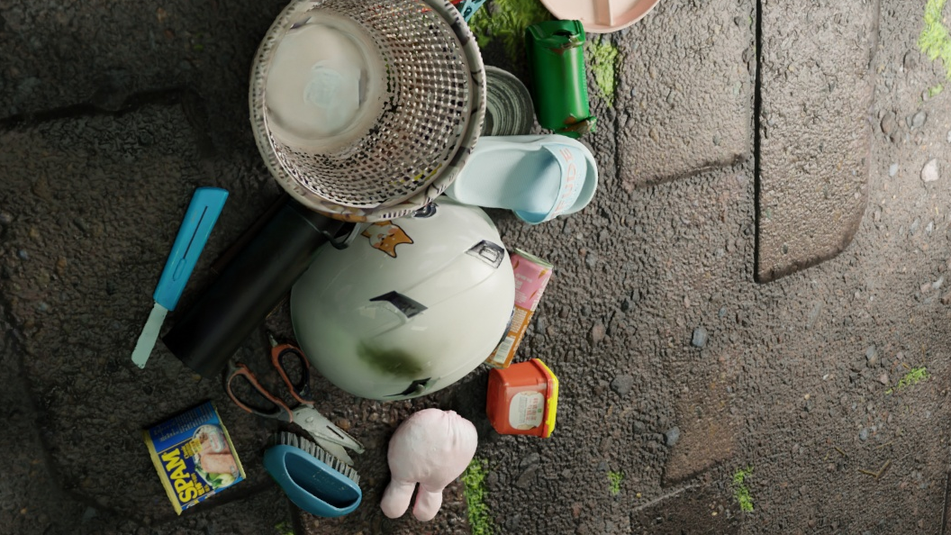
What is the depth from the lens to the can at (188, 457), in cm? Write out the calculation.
Edge pixels: (175, 415), (211, 496)
True size parallel to the image plane ~ 9.9 cm
Size in the image = sqrt((211 - 175)**2 + (496 - 415)**2) = 89 px
Focal length ~ 830 px
Distance = focal length * true size / size in the image = 830 * 9.9 / 89 = 92.3 cm
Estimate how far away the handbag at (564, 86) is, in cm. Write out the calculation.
Edge pixels: (553, 20), (567, 136)
True size parallel to the image plane ~ 13.6 cm
Size in the image = sqrt((567 - 553)**2 + (136 - 20)**2) = 117 px
Distance = focal length * true size / size in the image = 830 * 13.6 / 117 = 96.5 cm
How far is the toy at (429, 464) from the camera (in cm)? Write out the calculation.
Edge pixels: (456, 412), (387, 517)
True size parallel to the image plane ~ 16.2 cm
Size in the image = sqrt((456 - 387)**2 + (517 - 412)**2) = 126 px
Distance = focal length * true size / size in the image = 830 * 16.2 / 126 = 106.7 cm
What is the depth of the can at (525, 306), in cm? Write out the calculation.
Edge pixels: (530, 254), (505, 368)
True size parallel to the image plane ~ 14.9 cm
Size in the image = sqrt((530 - 505)**2 + (368 - 254)**2) = 117 px
Distance = focal length * true size / size in the image = 830 * 14.9 / 117 = 105.7 cm
